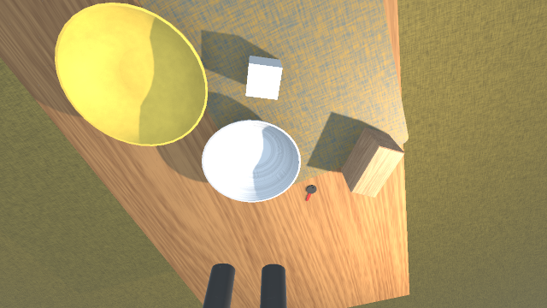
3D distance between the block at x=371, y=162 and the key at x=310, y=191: 148 mm
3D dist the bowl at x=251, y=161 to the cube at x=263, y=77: 169 mm
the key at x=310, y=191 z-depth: 538 mm
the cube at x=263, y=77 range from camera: 369 mm
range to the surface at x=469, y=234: 1914 mm
